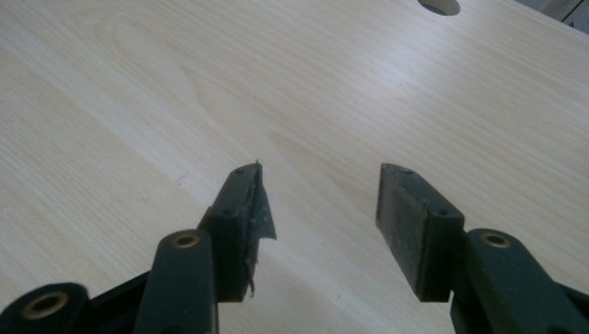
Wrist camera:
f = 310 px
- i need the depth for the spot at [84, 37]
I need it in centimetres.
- Depth: 22.3 cm.
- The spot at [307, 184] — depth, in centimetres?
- It's 19.5 cm away.
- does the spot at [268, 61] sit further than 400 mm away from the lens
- No
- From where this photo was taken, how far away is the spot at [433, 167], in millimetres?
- 220 mm from the camera.
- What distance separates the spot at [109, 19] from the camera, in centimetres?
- About 23.7 cm from the camera.
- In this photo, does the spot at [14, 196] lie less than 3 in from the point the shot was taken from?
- No
